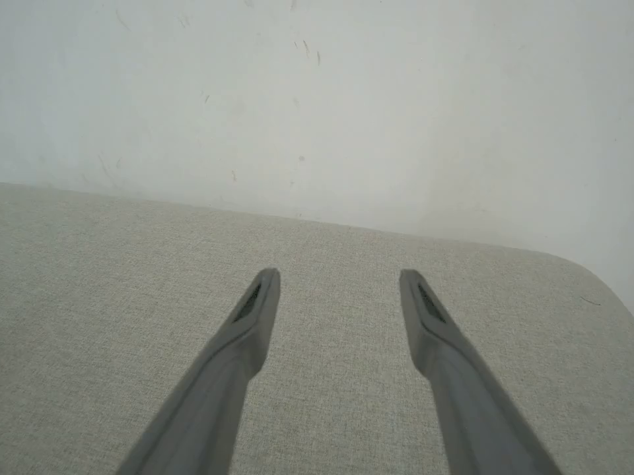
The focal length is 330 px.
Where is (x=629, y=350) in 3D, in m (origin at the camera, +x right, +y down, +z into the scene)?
(0.314, 0.114, 0.297)

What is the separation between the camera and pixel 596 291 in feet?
1.24

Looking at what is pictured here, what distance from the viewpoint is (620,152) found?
1.485 feet

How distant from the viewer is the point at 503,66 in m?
0.42

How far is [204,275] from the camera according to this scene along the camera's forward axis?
34.0 cm

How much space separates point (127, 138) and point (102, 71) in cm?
11.4

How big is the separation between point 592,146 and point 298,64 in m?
0.46

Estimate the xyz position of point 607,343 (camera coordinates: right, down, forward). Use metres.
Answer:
(0.292, 0.107, 0.301)

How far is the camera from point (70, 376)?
0.795 feet

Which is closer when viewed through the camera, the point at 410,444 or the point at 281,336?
the point at 410,444

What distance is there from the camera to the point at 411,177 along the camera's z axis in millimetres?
543

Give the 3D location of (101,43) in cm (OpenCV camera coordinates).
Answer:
(-34.0, -30.6, 52.4)

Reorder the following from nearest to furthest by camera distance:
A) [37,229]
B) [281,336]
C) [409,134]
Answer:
[281,336]
[37,229]
[409,134]

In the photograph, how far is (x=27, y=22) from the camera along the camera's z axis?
1.733ft

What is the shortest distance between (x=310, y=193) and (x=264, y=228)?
185mm

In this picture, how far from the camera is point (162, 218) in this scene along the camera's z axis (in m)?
0.45

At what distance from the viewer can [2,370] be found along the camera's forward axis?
0.24 m

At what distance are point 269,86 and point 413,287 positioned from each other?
0.49 m

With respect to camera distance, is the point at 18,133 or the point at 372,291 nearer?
the point at 372,291

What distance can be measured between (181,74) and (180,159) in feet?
0.50

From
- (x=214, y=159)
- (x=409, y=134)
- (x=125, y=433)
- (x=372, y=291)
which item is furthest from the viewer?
(x=214, y=159)

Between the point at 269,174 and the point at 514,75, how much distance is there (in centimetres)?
41.2

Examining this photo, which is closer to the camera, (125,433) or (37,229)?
(125,433)
